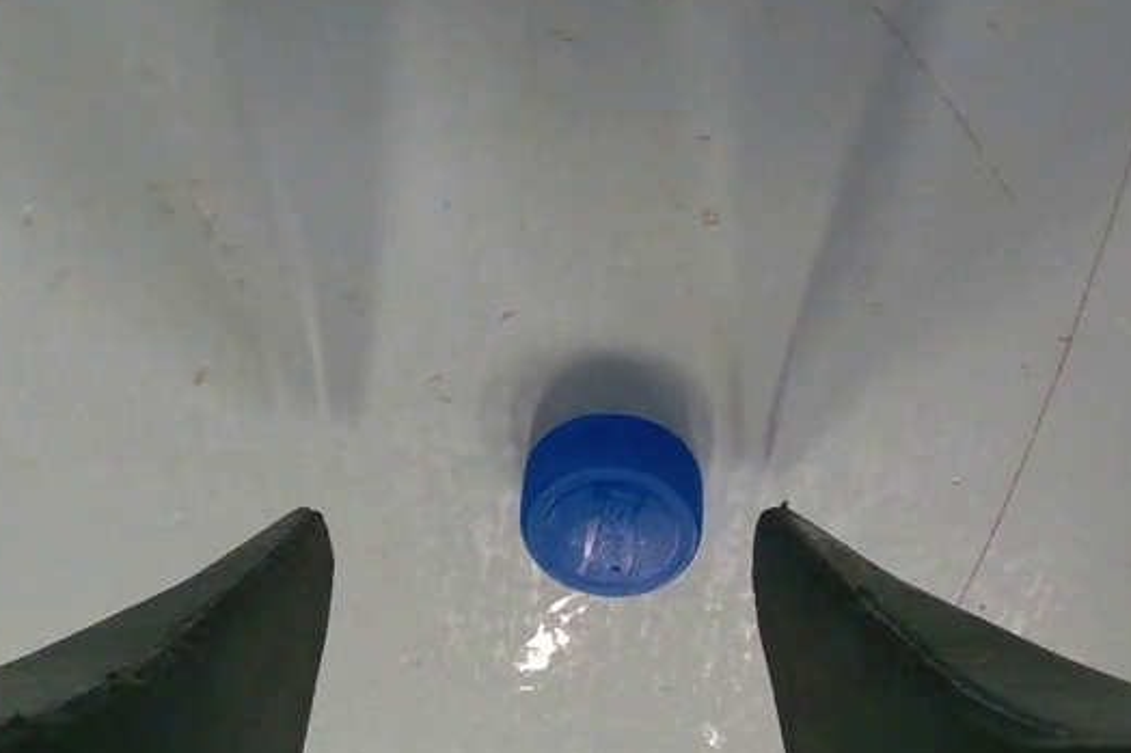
**Question:** How wide is the small blue bottle cap where the fingers would close on it? A rough figure will do. Say it as you would aloud.
**Answer:** three centimetres

